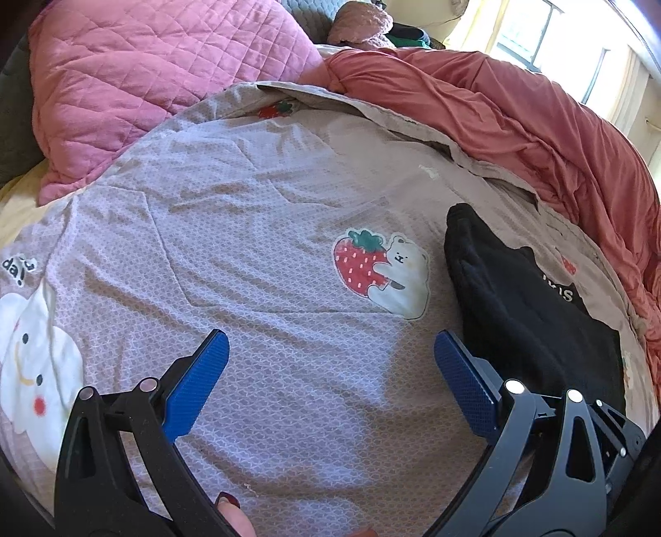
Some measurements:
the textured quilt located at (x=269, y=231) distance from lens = 0.20 m.
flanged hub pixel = No flanged hub in view.
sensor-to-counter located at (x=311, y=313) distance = No counter in view.
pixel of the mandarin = No mandarin in view.
